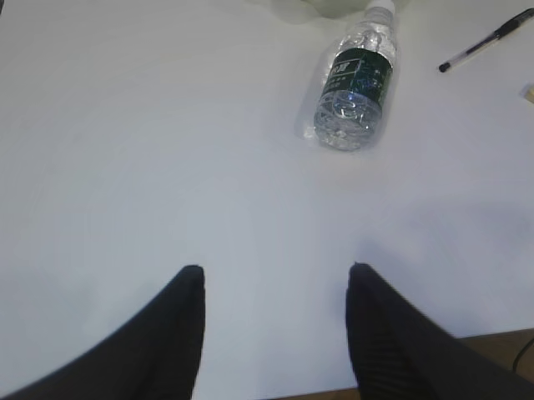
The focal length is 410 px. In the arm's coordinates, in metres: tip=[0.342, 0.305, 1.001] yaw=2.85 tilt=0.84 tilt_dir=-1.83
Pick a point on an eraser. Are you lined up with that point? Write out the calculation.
Eraser: pixel (530, 93)
Where the gripper would land if lowered vertically: (280, 359)
Gap right in the image ~ 0.260 m
Gap up in the image ~ 0.254 m
Image right, in the arm's axes = (cos(yaw), sin(yaw)) = (cos(2.85), sin(2.85)) = (-0.958, 0.287)
Image up, in the arm's axes = (-sin(yaw), cos(yaw)) = (-0.287, -0.958)
Move = gap right * image right + gap up * image up = 0.260 * (-0.958, 0.287) + 0.254 * (-0.287, -0.958) = (-0.322, -0.169) m
Target = tip + move = (0.342, 0.305) + (-0.322, -0.169) = (0.020, 0.136) m
Length of the move = sqrt((-0.322)**2 + (-0.169)**2) = 0.364 m
Lined up (within 0.02 m)? 0.364 >= 0.02, so no
